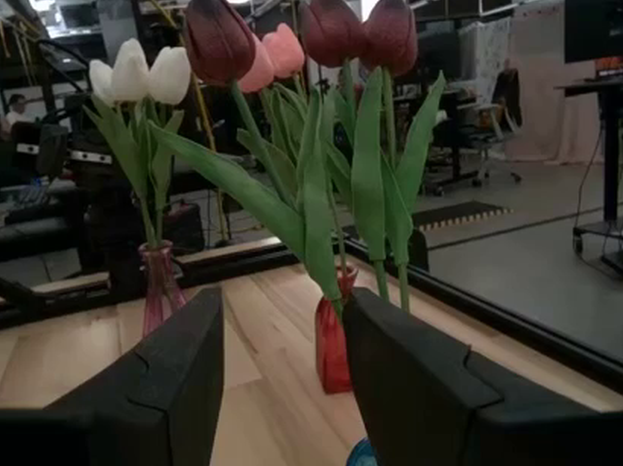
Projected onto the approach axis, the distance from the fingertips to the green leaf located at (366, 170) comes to 15 cm.
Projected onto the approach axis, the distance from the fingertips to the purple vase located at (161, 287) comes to 28 cm.
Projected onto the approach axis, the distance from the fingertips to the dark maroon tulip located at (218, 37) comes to 15 cm.
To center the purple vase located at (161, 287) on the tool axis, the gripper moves 8 cm to the left and 14 cm down.
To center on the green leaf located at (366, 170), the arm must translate right.
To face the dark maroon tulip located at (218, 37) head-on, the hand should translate 2 cm to the left and 6 cm up.
